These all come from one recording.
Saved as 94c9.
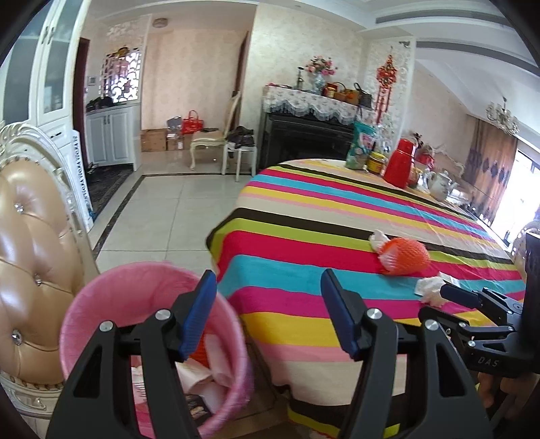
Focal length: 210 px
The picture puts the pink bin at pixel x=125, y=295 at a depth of 0.242m.
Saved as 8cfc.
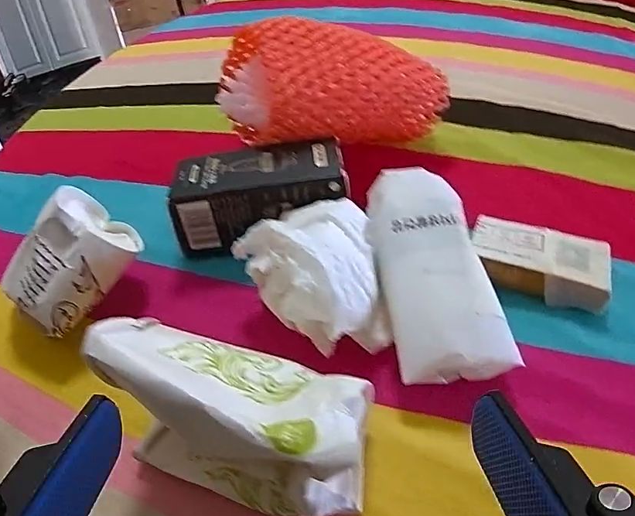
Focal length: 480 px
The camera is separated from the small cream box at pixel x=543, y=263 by 0.191m.
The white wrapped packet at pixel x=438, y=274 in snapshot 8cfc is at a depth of 0.173m.
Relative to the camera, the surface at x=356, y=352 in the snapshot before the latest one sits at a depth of 0.060m.
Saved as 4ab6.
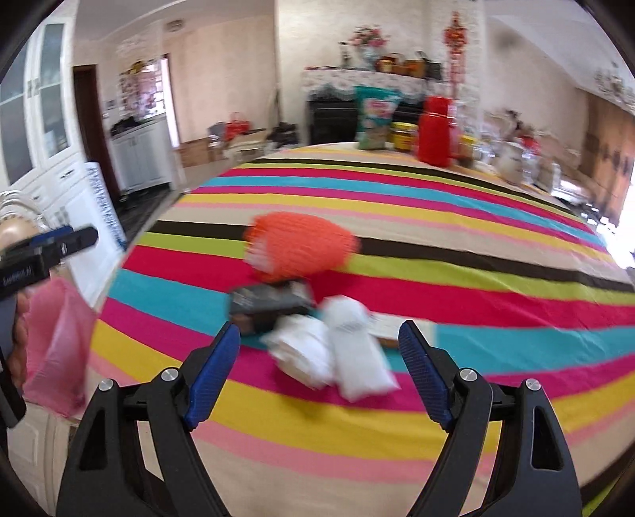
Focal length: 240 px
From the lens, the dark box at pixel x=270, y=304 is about 0.228m away.
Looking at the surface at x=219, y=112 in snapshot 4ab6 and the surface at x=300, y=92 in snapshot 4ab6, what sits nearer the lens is the surface at x=300, y=92 in snapshot 4ab6.
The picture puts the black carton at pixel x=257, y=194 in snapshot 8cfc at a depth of 0.215m.
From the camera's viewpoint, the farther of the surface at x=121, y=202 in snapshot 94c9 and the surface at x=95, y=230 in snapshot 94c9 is the surface at x=121, y=202 in snapshot 94c9.
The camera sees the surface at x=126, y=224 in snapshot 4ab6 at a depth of 2.042m.
